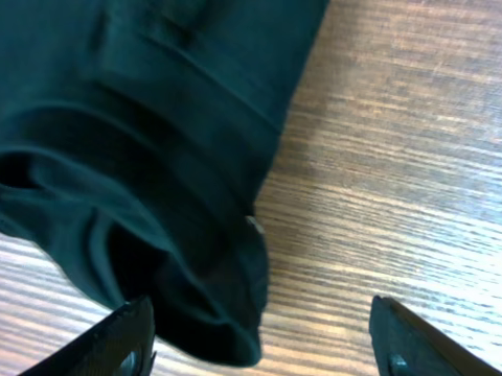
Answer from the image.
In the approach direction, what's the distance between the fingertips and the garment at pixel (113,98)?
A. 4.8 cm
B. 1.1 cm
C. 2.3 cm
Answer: A.
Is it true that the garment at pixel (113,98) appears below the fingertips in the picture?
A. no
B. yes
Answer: A.
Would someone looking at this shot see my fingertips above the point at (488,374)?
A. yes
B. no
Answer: A.
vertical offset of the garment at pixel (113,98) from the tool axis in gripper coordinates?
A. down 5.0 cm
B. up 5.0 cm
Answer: B.
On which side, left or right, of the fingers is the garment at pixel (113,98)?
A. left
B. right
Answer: A.
